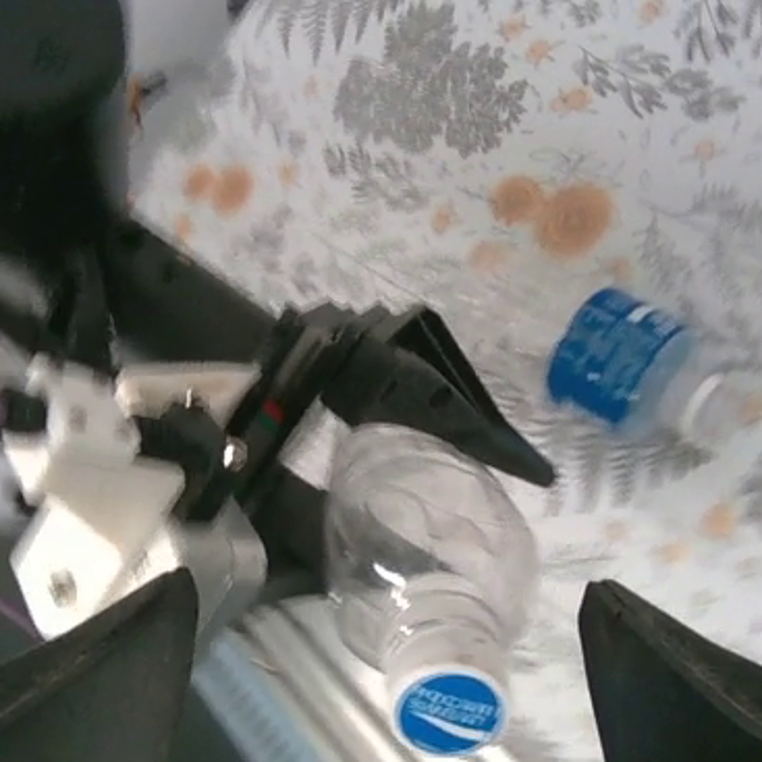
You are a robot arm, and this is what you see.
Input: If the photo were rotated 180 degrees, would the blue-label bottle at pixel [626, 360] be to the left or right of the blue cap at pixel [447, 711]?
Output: left
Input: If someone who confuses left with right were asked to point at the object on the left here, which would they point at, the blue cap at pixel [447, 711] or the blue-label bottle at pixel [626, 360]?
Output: the blue-label bottle
